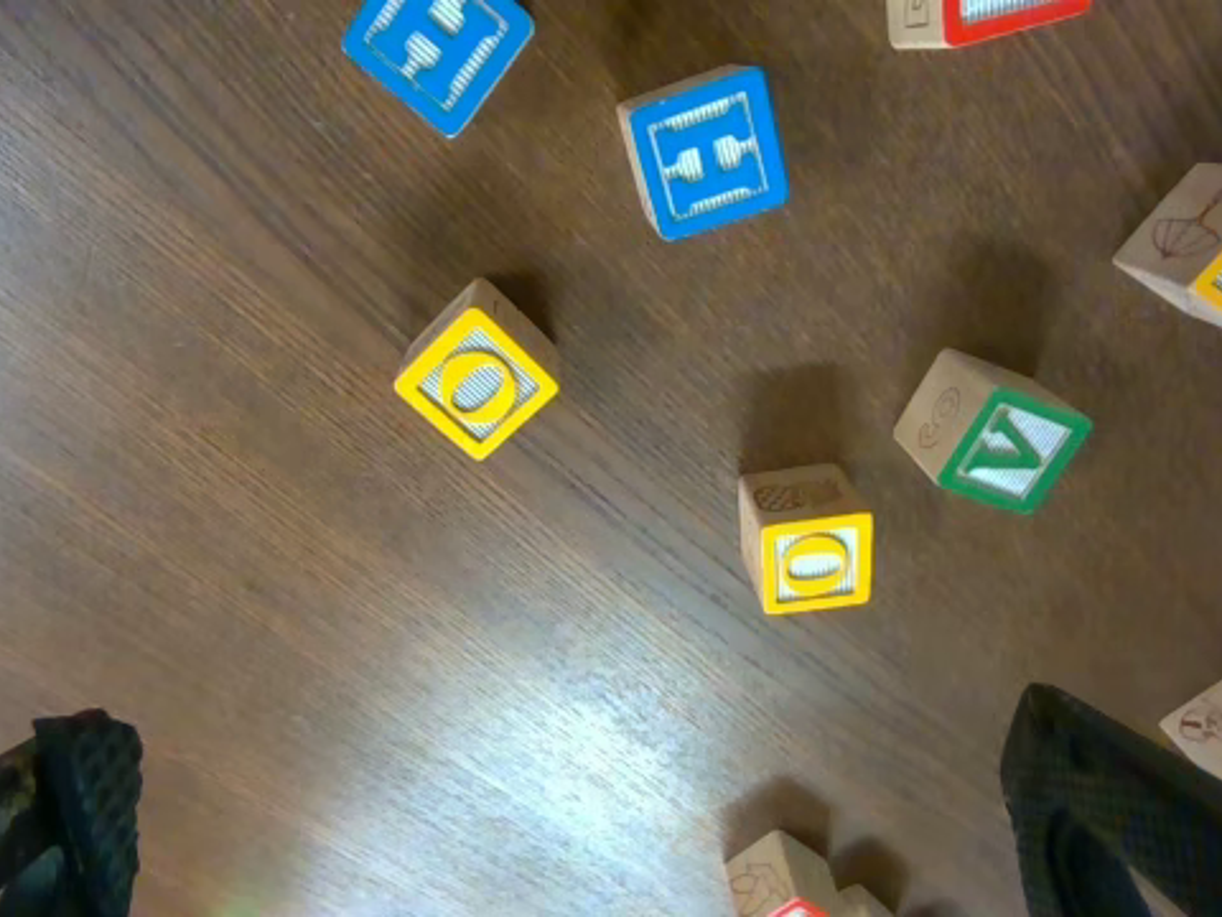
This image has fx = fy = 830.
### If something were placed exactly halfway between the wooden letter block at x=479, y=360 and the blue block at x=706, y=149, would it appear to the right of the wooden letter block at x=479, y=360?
yes

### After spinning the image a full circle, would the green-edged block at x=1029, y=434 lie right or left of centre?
right

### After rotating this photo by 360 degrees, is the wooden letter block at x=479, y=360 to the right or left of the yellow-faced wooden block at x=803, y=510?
left

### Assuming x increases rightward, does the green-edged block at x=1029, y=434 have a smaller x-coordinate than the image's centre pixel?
no

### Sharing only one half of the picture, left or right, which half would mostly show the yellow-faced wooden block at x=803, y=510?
right

